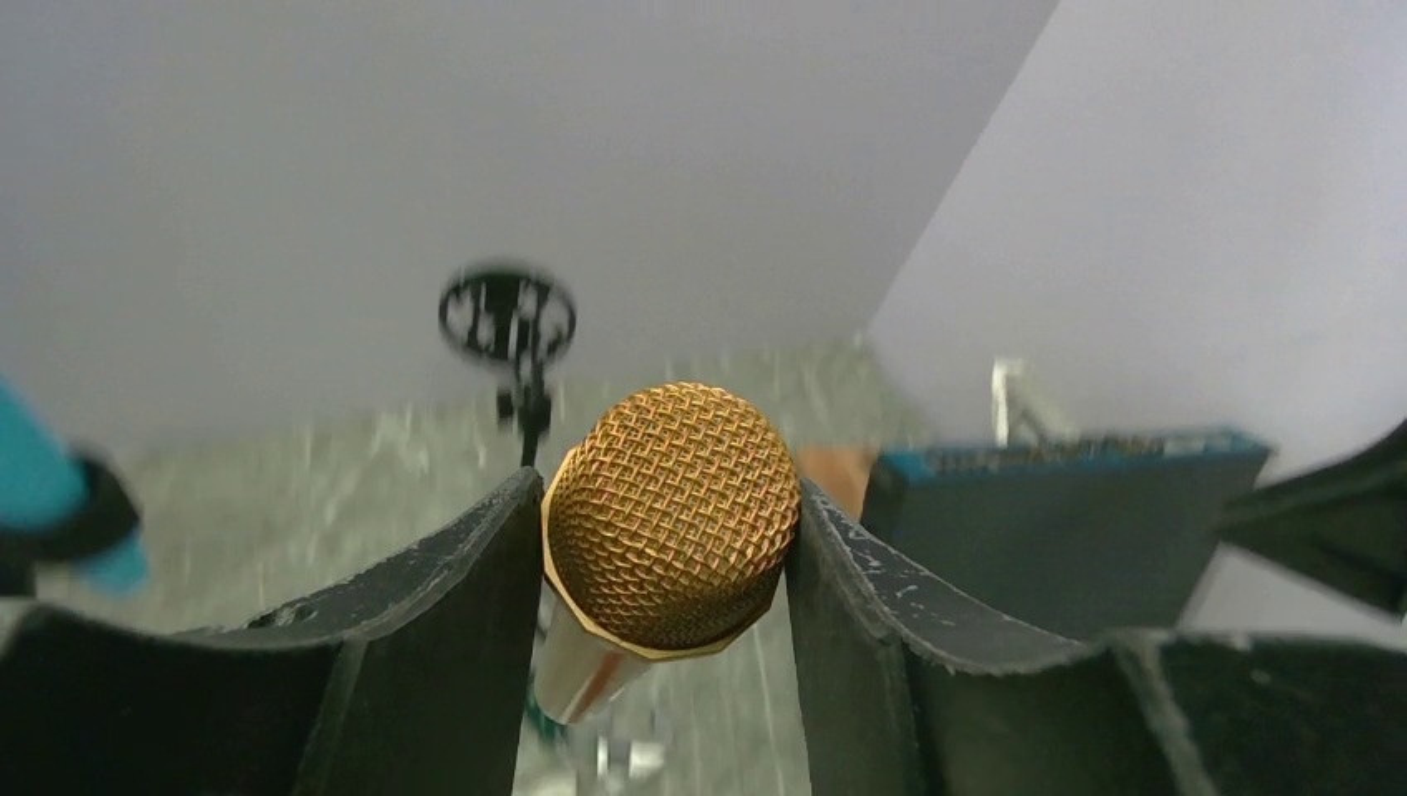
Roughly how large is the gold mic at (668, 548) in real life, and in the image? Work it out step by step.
Physical span ≈ 5.0 cm
Edges: (663, 660), (677, 384)
Span in the image = √((677 − 663)² + (660 − 384)²) = 276 px
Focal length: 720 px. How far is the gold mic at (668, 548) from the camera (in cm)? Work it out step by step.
Depth = focal length × physical span / span in the image = 720 × 5.0 / 276 = 13.0 cm
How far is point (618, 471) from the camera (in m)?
0.125
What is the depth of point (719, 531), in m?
0.123
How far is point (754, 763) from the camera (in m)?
0.639
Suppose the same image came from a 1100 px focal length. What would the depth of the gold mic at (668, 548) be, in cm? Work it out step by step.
Depth = focal length × physical span / span in the image = 1100 × 5.0 / 276 = 19.9 cm
